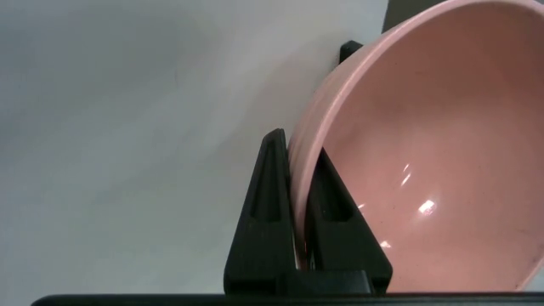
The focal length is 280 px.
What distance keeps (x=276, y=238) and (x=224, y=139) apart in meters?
0.086

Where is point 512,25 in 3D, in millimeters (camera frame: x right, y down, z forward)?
(94, -51, 105)

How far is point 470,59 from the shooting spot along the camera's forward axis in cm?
12.5

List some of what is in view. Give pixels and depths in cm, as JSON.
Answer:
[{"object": "bowl", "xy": [425, 170], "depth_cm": 15.8}]

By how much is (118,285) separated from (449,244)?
18.8cm

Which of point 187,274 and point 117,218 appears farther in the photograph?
point 187,274

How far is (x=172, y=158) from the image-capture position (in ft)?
0.434

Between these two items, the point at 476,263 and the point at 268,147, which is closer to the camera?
the point at 268,147

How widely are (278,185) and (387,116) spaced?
9.0cm

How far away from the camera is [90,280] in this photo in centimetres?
14.2

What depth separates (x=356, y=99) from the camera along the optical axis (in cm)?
13.4

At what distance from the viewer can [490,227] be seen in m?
0.149

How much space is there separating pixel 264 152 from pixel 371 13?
0.439 feet

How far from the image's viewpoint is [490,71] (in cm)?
12.8

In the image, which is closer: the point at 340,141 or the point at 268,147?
the point at 268,147

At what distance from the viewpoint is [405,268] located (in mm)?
149

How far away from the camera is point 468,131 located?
0.148 metres

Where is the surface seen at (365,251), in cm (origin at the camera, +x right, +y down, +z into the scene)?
(2.4, 2.3, 6.8)
